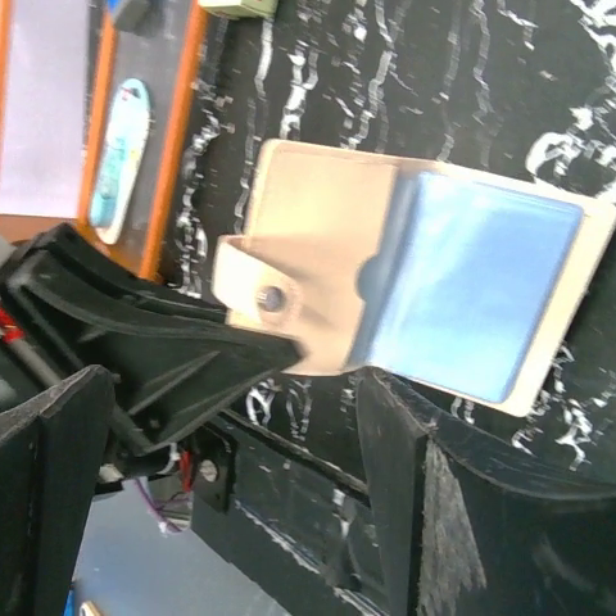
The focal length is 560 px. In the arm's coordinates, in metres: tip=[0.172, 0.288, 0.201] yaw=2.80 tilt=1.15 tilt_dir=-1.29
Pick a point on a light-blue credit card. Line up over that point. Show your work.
Light-blue credit card: pixel (474, 289)
Going straight down, the gripper lands at: (526, 343)
Error right in the image ≈ -0.014 m
Error up in the image ≈ 0.024 m
Image right, in the arm's axes = (cos(yaw), sin(yaw)) = (cos(2.80), sin(2.80)) = (-0.942, 0.335)
Image up, in the arm's axes = (-sin(yaw), cos(yaw)) = (-0.335, -0.942)
Move = error right × image right + error up × image up = -0.014 × (-0.942, 0.335) + 0.024 × (-0.335, -0.942) = (0.005, -0.027) m
Goal = tip + move = (0.172, 0.288) + (0.005, -0.027) = (0.177, 0.261) m
Length of the move = √(0.005² + (-0.027)²) = 0.027 m
Lined up to begin with (within 0.02 m)? 0.027 ≥ 0.02, so no
